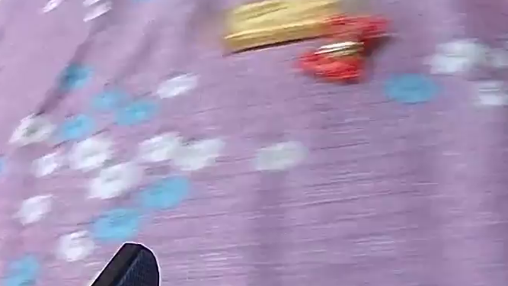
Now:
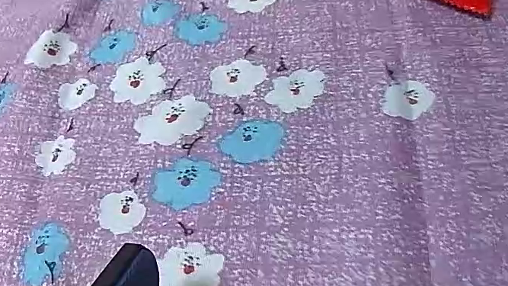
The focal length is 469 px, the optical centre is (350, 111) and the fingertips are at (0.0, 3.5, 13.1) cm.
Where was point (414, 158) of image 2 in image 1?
[278, 200]
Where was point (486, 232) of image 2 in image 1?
[328, 253]
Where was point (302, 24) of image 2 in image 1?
[210, 102]
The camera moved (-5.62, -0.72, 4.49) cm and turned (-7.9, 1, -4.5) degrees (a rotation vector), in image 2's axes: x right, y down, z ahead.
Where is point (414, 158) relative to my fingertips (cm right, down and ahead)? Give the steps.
Match in image 1: (278, 200)
Lens distortion: small
Corrected for the turn = (278, 200) rotated by (7.9, -1, 4.5) degrees = (267, 128)
Parallax in x = 267 - 414 = -147 px
Pixels from centre = 267 - 350 = -83 px
Depth = (focal length × move right - pixels from centre × move ahead) / parallax = (469 × (-5.62) - (-83) × 4.49) / (-147) = (-2635.78 - (-372.67)) / (-147) = -2263.11 / (-147) = 15.4 cm
Right of the camera = (x - centre x) × depth / focal length = (414 - 350) × 15.4 / 469 = 2.1 cm
Down from the camera = (y - centre y) × depth / focal length = (158 - 111) × 15.4 / 469 = 1.5 cm
Offset = (right, down, depth) - fingertips = (2.1, 1.5, 15.4) - (0.0, 3.5, 13.1) = (2.1, -2.0, 2.3) cm
Between the fingers? no
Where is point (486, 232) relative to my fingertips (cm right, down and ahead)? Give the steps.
Match in image 1: (328, 253)
Lens distortion: small
Corrected for the turn = (328, 253) rotated by (7.9, -1, 4.5) degrees = (312, 183)
Parallax in x = 312 - 486 = -174 px
Pixels from centre = 312 - 350 = -38 px
Depth = (focal length × move right - pixels from centre × move ahead) / parallax = (469 × (-5.62) - (-38) × 4.49) / (-174) = (-2635.78 - (-170.62)) / (-174) = -2465.16 / (-174) = 14.2 cm
Right of the camera ≈ 4.3 cm
Down from the camera ≈ 3.9 cm
Offset = (right, down, depth) - fingertips = (4.3, 3.9, 14.2) - (0.0, 3.5, 13.1) = (4.3, 0.4, 1.1) cm
Between the fingers? maybe
